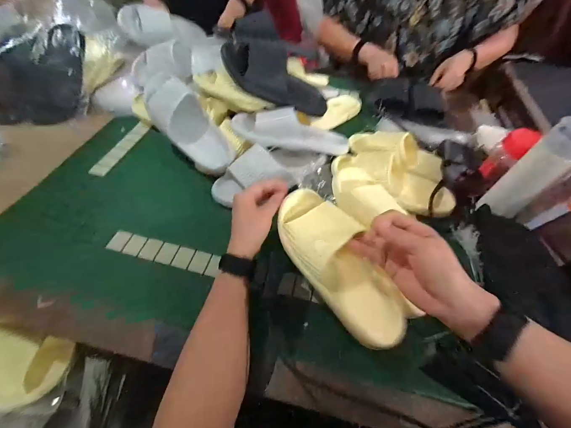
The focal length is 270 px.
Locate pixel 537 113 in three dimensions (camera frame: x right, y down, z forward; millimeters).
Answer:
(589, -234, 626)

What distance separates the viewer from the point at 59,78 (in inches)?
26.11

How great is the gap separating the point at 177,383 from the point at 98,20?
103.9 cm

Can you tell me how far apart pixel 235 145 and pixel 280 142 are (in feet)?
0.330

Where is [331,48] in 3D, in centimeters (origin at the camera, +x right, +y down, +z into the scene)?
(15.8, -56.4, 91.3)

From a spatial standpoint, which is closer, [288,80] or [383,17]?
[288,80]

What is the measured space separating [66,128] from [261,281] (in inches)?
26.58

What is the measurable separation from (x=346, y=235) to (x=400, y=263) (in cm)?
8.3

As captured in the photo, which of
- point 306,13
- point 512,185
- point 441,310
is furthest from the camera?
point 306,13

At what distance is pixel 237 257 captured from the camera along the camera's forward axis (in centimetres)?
38.2

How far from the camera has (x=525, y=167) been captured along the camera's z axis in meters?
0.445

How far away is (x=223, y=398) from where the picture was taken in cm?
34.1

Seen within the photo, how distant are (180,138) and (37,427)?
20.45 inches

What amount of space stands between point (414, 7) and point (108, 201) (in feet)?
3.208

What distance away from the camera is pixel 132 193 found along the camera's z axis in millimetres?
623

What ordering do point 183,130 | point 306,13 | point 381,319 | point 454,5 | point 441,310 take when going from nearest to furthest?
point 441,310, point 381,319, point 183,130, point 454,5, point 306,13

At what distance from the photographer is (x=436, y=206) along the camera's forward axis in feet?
1.811

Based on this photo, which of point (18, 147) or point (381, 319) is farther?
point (18, 147)

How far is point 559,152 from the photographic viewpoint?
402mm

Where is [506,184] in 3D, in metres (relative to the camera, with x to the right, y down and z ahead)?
(0.388, -0.052, 0.472)

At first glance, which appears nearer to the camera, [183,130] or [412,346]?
[412,346]

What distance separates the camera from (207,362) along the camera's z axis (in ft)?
1.127

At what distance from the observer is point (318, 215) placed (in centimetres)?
39.9
